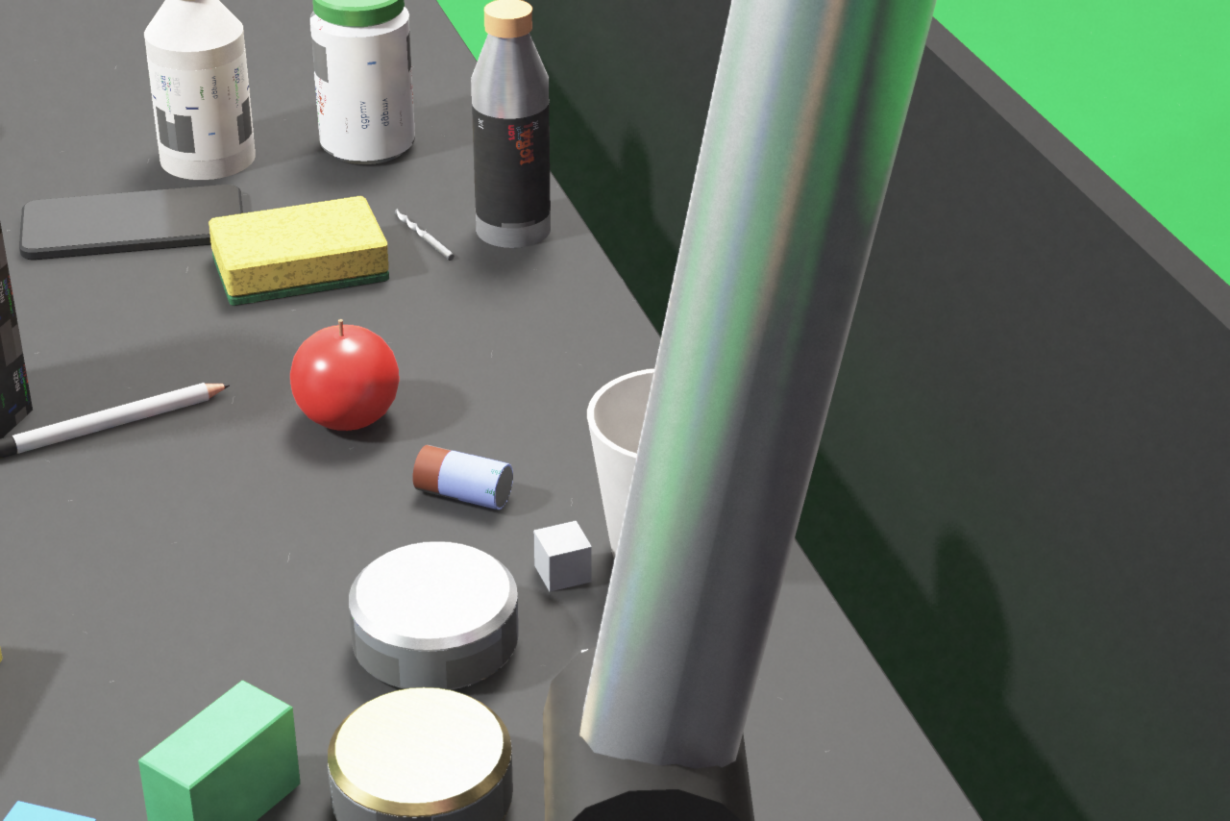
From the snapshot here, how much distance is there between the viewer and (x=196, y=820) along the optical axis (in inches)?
38.85

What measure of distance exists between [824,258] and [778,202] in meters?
0.027

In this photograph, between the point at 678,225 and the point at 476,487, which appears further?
the point at 678,225

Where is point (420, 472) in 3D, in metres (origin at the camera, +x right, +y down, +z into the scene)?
(-0.108, 0.034, 1.225)

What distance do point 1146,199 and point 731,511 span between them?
222.0cm

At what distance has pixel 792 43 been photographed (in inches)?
27.50

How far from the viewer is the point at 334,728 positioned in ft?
3.543

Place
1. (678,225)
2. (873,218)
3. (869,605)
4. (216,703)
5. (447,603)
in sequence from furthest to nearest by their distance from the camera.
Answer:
(678,225) > (869,605) > (447,603) > (216,703) > (873,218)

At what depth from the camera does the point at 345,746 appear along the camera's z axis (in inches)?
40.09

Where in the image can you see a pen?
(108, 418)

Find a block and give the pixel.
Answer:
[562,556]

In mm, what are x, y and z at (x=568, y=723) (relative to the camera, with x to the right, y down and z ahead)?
(-19, 128, 907)

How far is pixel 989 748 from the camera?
1276 millimetres

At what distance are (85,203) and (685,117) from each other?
16.76 inches

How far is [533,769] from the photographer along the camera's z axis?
1.057 metres

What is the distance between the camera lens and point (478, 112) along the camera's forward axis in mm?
1423

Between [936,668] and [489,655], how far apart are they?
0.346m

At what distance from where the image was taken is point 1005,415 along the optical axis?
1178mm

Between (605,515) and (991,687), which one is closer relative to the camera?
(605,515)
